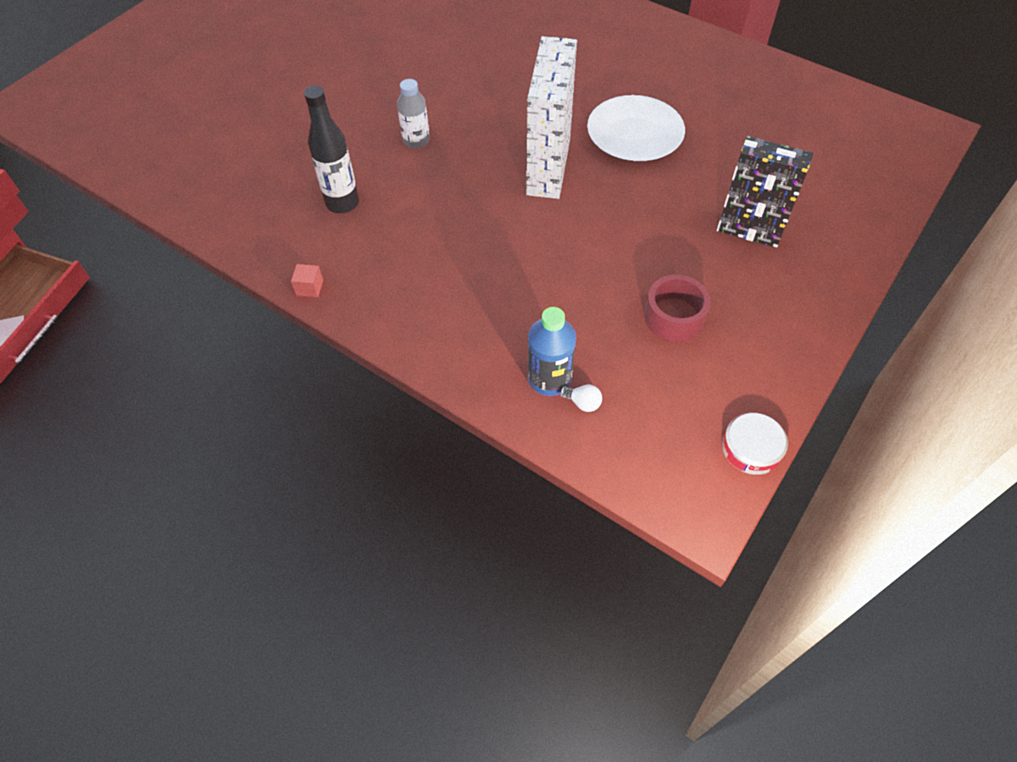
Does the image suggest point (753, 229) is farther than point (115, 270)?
No

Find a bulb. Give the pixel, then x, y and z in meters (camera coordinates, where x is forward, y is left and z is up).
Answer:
(584, 396), at (1.148, -0.109, -0.023)

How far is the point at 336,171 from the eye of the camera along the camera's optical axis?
1316 mm

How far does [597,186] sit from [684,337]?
0.36 metres

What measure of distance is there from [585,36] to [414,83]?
1.507 feet

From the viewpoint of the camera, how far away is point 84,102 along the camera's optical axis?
1.56m

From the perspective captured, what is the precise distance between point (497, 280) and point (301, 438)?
97.7cm

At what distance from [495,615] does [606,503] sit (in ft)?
2.73

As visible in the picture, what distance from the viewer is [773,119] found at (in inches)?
59.61

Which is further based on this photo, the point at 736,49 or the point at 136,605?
the point at 136,605

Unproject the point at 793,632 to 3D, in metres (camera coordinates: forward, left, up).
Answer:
(1.056, -0.378, -0.334)

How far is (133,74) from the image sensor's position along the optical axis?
1.61 m

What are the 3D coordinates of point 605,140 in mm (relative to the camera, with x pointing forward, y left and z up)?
(1478, -180, 448)

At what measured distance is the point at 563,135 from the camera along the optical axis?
50.77 inches

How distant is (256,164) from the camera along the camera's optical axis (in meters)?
1.46

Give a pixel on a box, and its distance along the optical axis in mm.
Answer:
(550,116), 1261 mm

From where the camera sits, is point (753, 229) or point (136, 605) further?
point (136, 605)

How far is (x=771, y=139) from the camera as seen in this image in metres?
1.49

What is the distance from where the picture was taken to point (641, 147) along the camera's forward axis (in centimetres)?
147.1
